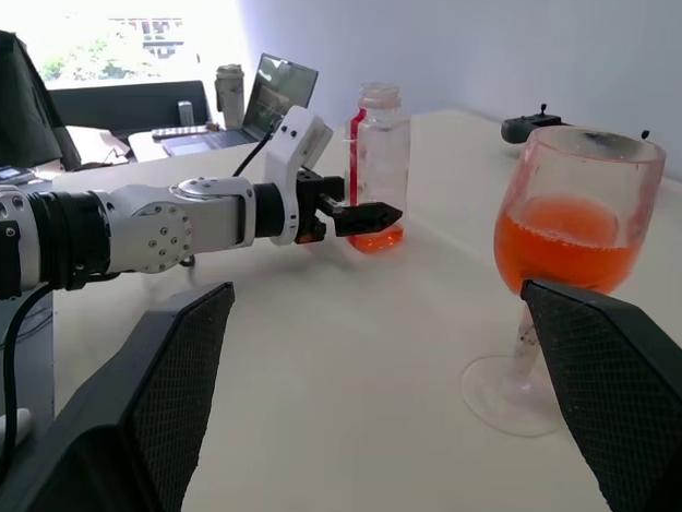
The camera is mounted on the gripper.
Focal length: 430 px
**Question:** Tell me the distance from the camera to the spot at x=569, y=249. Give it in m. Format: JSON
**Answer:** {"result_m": 0.198}

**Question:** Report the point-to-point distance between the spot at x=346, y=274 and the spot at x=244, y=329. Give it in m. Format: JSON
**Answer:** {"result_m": 0.108}

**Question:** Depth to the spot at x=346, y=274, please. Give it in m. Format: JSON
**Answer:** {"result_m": 0.392}

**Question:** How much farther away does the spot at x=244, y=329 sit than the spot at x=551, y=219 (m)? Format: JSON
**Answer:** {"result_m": 0.131}

